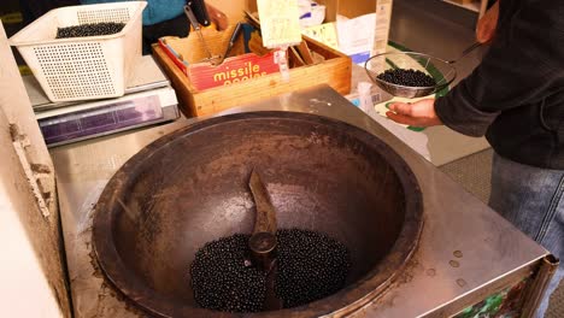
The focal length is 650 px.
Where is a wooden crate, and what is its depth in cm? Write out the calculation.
Pixel: (257, 86)
Endpoints: (177, 90), (351, 71)
Size in the image = sqrt((351 - 177)**2 + (90 - 71)**2) = 175 px
Physical size ~ 40.0 cm
Depth = focal length * physical size / size in the image = 650 * 40.0 / 175 = 148.6 cm
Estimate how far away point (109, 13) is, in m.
1.46
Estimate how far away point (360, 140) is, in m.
1.23
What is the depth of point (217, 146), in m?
1.30
